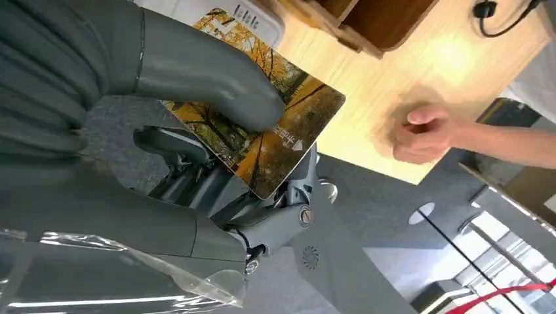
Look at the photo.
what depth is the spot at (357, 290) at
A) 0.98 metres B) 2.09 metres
A) 0.98 metres
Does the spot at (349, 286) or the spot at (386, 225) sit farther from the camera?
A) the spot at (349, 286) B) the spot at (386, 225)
B) the spot at (386, 225)
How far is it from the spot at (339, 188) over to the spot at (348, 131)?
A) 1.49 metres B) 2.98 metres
A) 1.49 metres
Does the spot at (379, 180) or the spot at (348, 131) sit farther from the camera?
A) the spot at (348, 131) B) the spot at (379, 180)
B) the spot at (379, 180)
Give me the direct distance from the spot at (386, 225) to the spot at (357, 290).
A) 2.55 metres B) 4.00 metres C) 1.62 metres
C) 1.62 metres
